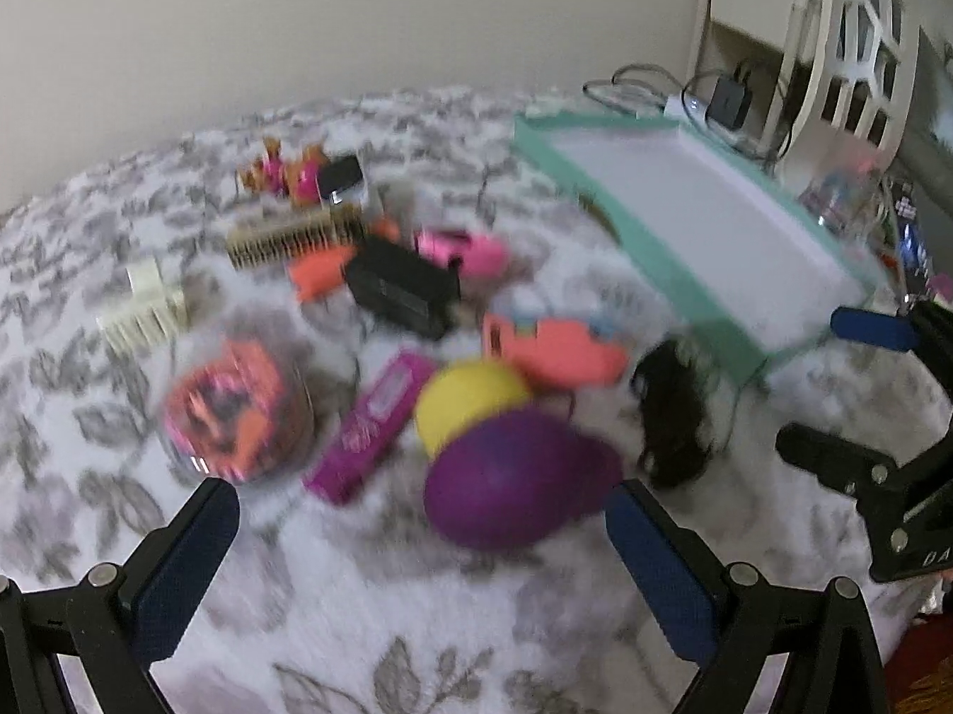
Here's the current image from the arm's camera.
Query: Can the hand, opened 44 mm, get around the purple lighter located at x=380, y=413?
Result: yes
